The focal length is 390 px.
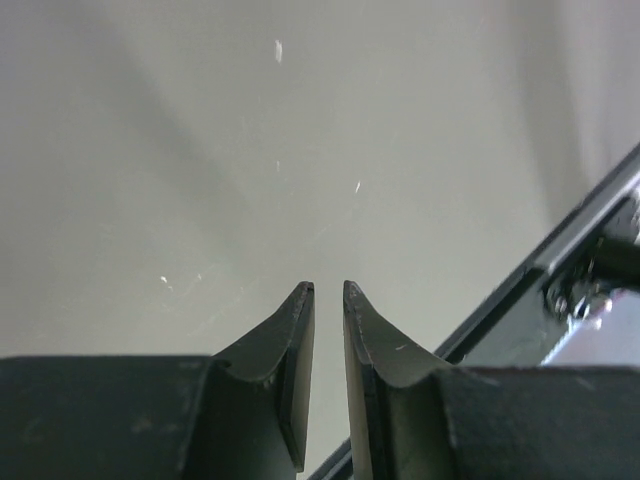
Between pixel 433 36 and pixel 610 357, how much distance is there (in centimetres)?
58.7

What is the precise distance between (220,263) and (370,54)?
176 millimetres

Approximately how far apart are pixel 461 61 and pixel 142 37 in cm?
23.8

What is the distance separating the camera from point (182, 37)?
0.211 metres

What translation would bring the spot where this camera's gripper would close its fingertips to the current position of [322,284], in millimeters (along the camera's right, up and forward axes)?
(-3, -14, 148)

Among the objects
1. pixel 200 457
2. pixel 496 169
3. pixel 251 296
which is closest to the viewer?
pixel 200 457

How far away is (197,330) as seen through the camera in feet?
0.836

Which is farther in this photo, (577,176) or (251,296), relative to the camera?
(577,176)

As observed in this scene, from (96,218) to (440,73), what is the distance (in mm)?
264

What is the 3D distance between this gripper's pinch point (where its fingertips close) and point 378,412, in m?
0.099

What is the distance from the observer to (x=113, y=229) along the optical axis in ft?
0.709

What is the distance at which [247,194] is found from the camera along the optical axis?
0.250 meters

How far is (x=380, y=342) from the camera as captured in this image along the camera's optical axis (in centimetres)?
9.0

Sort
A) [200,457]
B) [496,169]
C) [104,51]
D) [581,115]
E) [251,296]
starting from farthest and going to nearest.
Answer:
[581,115], [496,169], [251,296], [104,51], [200,457]

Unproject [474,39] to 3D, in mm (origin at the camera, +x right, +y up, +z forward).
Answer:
(122, 164, 315)

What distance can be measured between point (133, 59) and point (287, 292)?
171mm

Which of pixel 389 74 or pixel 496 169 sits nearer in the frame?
pixel 389 74

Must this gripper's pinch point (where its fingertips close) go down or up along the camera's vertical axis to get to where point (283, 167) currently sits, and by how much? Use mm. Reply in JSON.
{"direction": "up", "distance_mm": 67}

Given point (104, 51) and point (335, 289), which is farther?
point (335, 289)

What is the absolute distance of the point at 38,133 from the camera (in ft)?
0.621

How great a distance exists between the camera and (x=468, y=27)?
0.309m

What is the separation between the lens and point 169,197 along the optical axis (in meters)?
0.227

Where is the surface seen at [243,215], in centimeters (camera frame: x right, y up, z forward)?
(-5.3, 1.6, 25.2)

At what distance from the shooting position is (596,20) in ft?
1.280

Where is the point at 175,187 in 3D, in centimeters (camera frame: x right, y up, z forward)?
(-8.7, 3.1, 22.7)

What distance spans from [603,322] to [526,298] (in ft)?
0.727

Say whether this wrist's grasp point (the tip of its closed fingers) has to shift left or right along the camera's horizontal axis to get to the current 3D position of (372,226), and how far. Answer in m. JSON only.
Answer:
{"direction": "right", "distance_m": 0.036}
